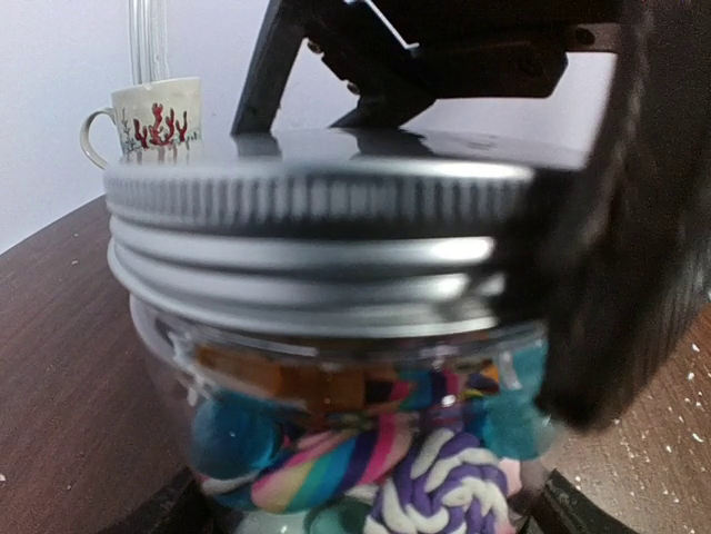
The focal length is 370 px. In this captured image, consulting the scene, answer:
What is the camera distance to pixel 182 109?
0.29 meters

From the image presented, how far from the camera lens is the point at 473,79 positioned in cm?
10.1

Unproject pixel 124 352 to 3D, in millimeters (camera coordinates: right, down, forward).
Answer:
(-129, 39, 170)

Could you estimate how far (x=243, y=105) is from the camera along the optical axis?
0.290 feet

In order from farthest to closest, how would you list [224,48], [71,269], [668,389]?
1. [224,48]
2. [71,269]
3. [668,389]

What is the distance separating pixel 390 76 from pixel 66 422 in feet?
0.64

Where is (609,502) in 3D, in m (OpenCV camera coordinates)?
(0.088, 0.081, 0.099)

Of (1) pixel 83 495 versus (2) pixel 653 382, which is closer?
(1) pixel 83 495

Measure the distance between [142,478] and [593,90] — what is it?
692 millimetres

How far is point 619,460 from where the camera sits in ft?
0.37

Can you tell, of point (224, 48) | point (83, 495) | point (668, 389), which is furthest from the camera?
point (224, 48)

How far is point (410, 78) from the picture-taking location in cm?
11.5

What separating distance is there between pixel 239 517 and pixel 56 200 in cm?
54.9

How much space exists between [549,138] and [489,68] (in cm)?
53.4

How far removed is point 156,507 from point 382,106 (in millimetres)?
129

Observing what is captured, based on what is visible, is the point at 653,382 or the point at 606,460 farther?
the point at 653,382

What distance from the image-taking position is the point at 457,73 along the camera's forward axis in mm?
104

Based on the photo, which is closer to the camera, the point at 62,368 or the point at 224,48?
the point at 62,368

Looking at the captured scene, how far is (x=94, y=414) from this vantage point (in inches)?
5.16

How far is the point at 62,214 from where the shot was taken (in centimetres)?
41.1

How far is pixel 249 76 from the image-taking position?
8.9 centimetres

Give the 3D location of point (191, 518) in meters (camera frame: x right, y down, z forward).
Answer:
(-0.040, 0.056, 0.069)
